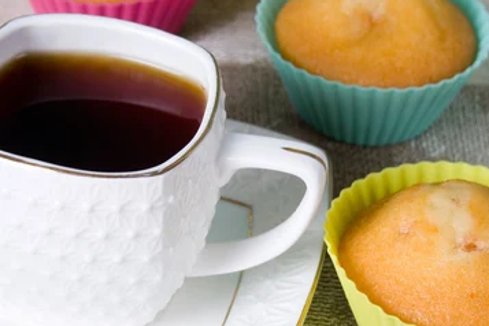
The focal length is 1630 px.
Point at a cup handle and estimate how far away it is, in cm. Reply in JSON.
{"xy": [285, 230], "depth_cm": 45.5}
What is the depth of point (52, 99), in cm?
45.0
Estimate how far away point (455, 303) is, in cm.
43.7
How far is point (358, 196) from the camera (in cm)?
48.0
